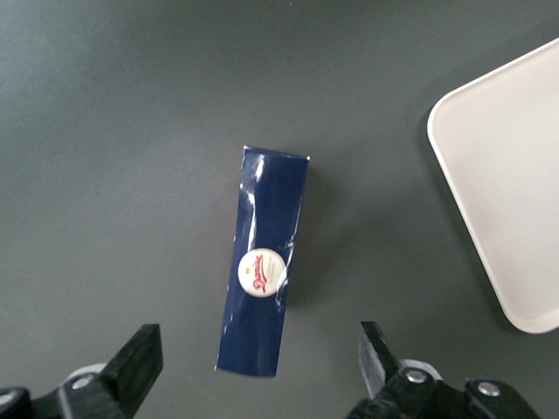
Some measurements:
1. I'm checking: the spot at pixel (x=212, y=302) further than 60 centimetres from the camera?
No
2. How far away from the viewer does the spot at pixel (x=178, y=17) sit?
Approx. 31.0 centimetres
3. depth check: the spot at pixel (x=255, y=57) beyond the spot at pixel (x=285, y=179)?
Yes
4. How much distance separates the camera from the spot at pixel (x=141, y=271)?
Approx. 33.6 centimetres
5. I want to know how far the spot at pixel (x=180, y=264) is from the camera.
Approx. 33.6 centimetres
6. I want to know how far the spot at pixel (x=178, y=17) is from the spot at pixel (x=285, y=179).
Approx. 21.5 centimetres
